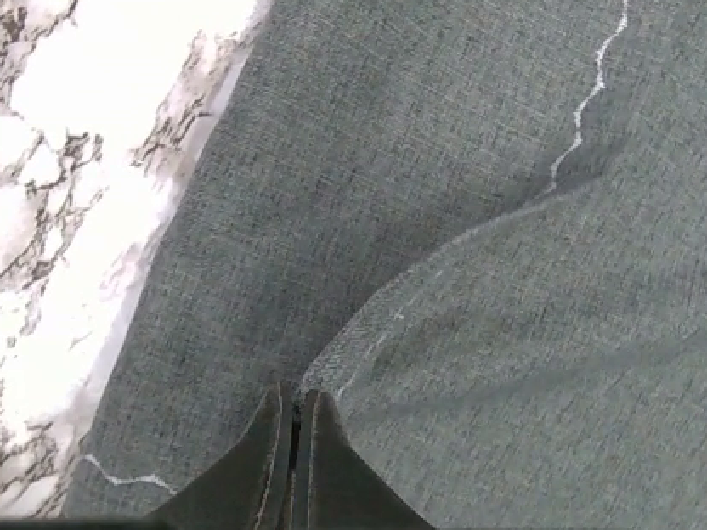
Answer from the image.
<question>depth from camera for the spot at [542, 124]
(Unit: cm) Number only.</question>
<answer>25.1</answer>
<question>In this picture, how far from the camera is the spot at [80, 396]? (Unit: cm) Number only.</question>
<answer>22.4</answer>
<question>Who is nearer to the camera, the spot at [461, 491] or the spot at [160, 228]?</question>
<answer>spot at [160, 228]</answer>
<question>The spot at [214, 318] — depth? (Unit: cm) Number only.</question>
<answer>23.2</answer>
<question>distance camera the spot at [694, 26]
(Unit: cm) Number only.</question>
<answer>26.0</answer>
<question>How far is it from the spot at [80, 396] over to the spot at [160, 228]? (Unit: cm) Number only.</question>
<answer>6.5</answer>
